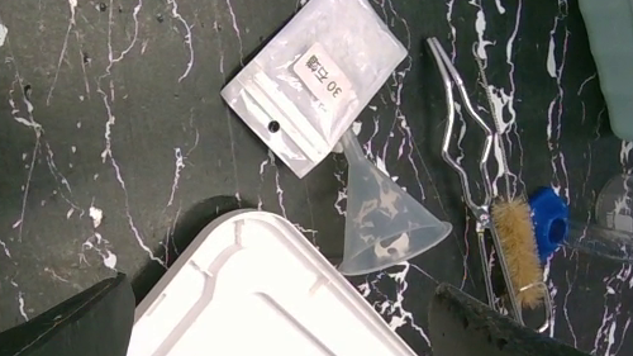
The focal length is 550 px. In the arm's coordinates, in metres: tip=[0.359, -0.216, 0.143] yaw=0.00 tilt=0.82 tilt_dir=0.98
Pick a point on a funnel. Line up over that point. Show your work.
Funnel: at (394, 231)
Spot straight below the gripper: (142, 211)
Offset right in the image ≈ 0.152 m
Offset up in the image ≈ -0.026 m
Image right, in the arm's axes = (cos(yaw), sin(yaw)) = (cos(0.00), sin(0.00)) = (1.000, 0.000)
Image up, in the arm's axes = (-sin(yaw), cos(yaw)) = (0.000, 1.000)
Move = offset right * image right + offset up * image up = 0.152 * (1.000, 0.000) + (-0.026) * (0.000, 1.000) = (0.152, -0.026) m
Goal = tip + move = (0.359, -0.216) + (0.152, -0.026) = (0.511, -0.242) m
Distance to move = sqrt(0.152^2 + (-0.026)^2) = 0.154 m
Lined up before the move (within 0.02 m)? 0.154 >= 0.02, so no
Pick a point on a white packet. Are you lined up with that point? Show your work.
White packet: at (300, 93)
Spot straight below the gripper: (142, 211)
Offset right in the image ≈ 0.076 m
Offset up in the image ≈ 0.054 m
Image right, in the arm's axes = (cos(yaw), sin(yaw)) = (cos(0.00), sin(0.00)) = (1.000, 0.000)
Image up, in the arm's axes = (-sin(yaw), cos(yaw)) = (0.000, 1.000)
Move = offset right * image right + offset up * image up = 0.076 * (1.000, 0.000) + 0.054 * (0.000, 1.000) = (0.076, 0.054) m
Goal = tip + move = (0.359, -0.216) + (0.076, 0.054) = (0.435, -0.162) m
Distance to move = sqrt(0.076^2 + 0.054^2) = 0.093 m
Lined up (within 0.02 m)? 0.093 >= 0.02, so no
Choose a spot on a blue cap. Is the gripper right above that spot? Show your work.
Blue cap: at (550, 212)
Spot straight below the gripper: (142, 211)
Offset right in the image ≈ 0.290 m
Offset up in the image ≈ -0.027 m
Image right, in the arm's axes = (cos(yaw), sin(yaw)) = (cos(0.00), sin(0.00)) = (1.000, 0.000)
Image up, in the arm's axes = (-sin(yaw), cos(yaw)) = (0.000, 1.000)
Move = offset right * image right + offset up * image up = 0.290 * (1.000, 0.000) + (-0.027) * (0.000, 1.000) = (0.290, -0.027) m
Goal = tip + move = (0.359, -0.216) + (0.290, -0.027) = (0.649, -0.243) m
Distance to move = sqrt(0.290^2 + (-0.027)^2) = 0.291 m
Lined up (within 0.02 m)? 0.291 >= 0.02, so no
